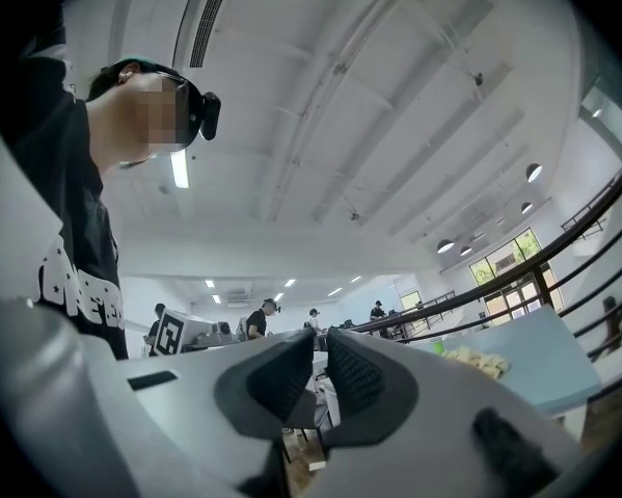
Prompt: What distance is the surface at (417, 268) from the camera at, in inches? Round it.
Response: 203 inches.

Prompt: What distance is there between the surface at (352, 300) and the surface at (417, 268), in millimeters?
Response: 2817 millimeters.

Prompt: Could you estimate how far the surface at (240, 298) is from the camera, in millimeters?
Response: 5355 millimeters.

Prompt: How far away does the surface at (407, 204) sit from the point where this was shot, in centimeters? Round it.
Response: 414 centimeters.

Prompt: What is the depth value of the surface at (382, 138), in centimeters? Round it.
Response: 221 centimeters.

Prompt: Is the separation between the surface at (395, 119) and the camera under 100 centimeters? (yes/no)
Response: No.

